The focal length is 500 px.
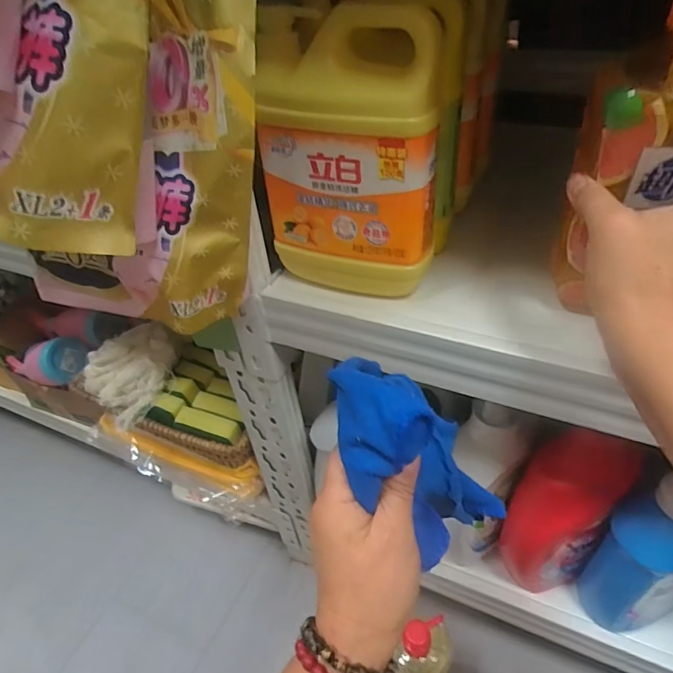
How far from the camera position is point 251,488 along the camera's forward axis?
0.759 m

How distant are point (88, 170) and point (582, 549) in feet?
2.081

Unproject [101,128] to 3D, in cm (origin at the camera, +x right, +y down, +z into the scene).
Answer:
(-12.8, -11.3, 27.2)

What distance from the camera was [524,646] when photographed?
73.6 cm

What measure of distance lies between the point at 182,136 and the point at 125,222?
0.241 ft

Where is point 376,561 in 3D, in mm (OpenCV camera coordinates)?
(23, 127, 281)

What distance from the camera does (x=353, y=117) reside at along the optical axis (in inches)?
14.04

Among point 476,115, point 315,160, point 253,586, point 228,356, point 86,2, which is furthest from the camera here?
point 253,586

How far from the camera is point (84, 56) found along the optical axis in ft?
0.832

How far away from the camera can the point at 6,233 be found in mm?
276

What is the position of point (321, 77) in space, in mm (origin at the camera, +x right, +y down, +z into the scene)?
(-11, -187, 355)

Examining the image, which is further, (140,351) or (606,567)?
(140,351)

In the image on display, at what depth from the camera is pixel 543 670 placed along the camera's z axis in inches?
28.27

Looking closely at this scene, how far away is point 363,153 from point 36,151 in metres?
0.211

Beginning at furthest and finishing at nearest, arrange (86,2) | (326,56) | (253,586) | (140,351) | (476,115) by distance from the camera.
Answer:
(253,586) → (140,351) → (476,115) → (326,56) → (86,2)

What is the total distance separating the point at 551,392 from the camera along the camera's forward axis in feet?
1.325

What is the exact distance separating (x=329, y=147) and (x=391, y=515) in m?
0.266

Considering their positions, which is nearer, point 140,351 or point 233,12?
point 233,12

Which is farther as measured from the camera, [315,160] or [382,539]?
[315,160]

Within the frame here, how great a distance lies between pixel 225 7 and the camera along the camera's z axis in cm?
29.8

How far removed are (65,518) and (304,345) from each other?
80.6cm

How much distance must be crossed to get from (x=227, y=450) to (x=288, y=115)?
45.6 cm

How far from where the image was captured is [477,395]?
430mm
